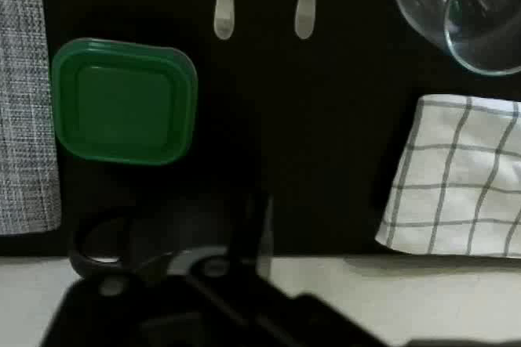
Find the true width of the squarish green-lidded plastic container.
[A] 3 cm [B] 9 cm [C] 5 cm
B

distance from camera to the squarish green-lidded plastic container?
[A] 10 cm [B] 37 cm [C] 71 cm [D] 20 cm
B

